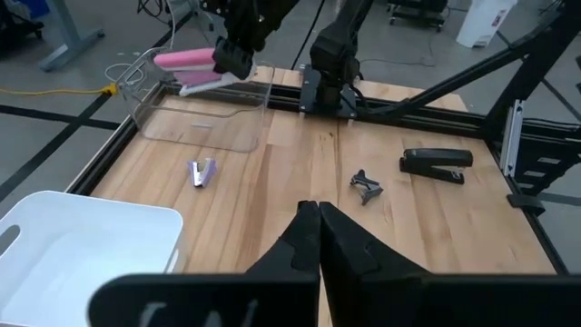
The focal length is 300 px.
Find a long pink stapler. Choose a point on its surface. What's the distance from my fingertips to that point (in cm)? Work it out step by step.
Where the fingertips would meet: pixel (320, 217), depth ≈ 11.0 cm
Long pink stapler: pixel (191, 64), depth ≈ 42.7 cm
Forward = object depth - fingertip depth = 42.7 - 11.0 = 31.7 cm
Right of the fingertips ≈ -15.9 cm
Down from the fingertips ≈ -16.8 cm
Distance = √(forward² + right² + down²) = √(31.7² + (-15.9)² + (-16.8)²) = 39.2 cm
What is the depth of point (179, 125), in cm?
52.0
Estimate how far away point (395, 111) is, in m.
0.630
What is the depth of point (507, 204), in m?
0.526
